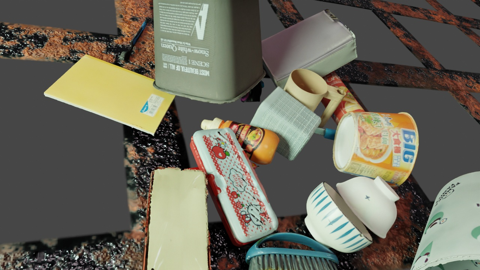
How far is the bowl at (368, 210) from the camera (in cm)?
59.5
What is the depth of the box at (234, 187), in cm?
55.9
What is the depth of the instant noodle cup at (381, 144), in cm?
67.9
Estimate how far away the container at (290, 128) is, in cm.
68.4
